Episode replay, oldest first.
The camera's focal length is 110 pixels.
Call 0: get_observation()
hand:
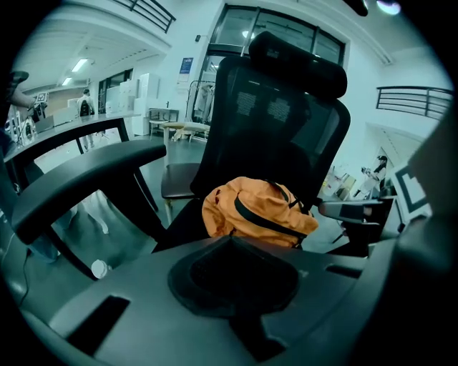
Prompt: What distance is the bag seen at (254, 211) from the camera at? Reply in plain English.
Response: Along the camera's viewing axis, the bag seen at (254, 211) is 0.167 metres out.

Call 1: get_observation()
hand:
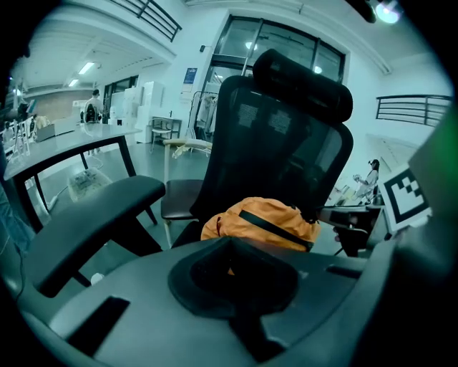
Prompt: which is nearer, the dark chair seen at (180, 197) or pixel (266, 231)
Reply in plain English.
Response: For the dark chair seen at (180, 197) versus pixel (266, 231), closer to the camera is pixel (266, 231).

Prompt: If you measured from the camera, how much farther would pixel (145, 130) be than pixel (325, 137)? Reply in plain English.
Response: The difference in camera distance, pixel (145, 130) minus pixel (325, 137), is 1.992 metres.

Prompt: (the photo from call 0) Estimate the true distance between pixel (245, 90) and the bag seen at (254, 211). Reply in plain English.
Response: As the crow flies, pixel (245, 90) to the bag seen at (254, 211) is 0.351 metres.

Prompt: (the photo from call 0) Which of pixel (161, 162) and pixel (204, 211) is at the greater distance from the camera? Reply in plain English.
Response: Of pixel (161, 162) and pixel (204, 211), the camera is farther from pixel (161, 162).

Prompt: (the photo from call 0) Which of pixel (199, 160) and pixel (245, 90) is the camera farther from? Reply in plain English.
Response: Between pixel (199, 160) and pixel (245, 90), the greater distance from the camera belongs to pixel (199, 160).

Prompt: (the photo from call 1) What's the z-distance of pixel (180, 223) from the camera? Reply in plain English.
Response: From the look of it, pixel (180, 223) is 0.875 metres from the camera.

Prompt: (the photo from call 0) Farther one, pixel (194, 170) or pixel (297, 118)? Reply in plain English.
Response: Between pixel (194, 170) and pixel (297, 118), the more distant from the lens is pixel (194, 170).

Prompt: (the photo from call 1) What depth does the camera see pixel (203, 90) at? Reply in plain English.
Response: From the look of it, pixel (203, 90) is 2.301 metres from the camera.

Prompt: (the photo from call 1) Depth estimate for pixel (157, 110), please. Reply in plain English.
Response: Pixel (157, 110) has a depth from the camera of 2.342 metres.

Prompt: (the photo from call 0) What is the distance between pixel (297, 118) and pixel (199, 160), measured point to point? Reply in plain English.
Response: Between pixel (297, 118) and pixel (199, 160), the distance is 1.759 metres.

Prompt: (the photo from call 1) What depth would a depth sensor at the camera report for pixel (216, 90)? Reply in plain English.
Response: Along the camera's viewing axis, pixel (216, 90) is 2.314 metres out.

